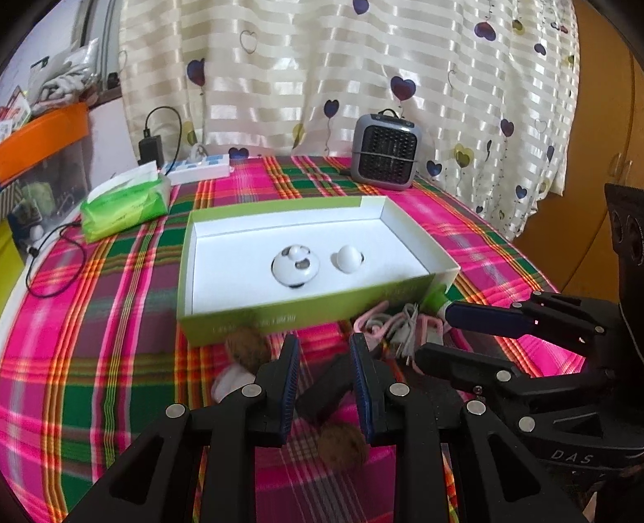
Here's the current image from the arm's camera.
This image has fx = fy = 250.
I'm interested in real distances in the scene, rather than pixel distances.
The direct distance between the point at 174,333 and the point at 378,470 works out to 6.8 inches.
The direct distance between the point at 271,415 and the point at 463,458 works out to 2.4 inches.
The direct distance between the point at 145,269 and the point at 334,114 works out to 18.9 inches.
